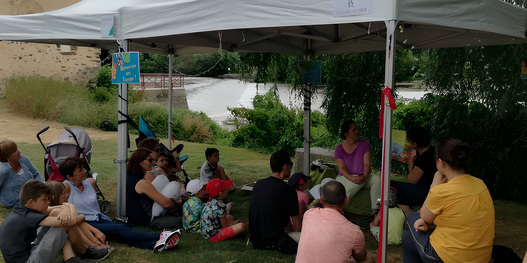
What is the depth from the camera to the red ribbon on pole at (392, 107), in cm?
258.2
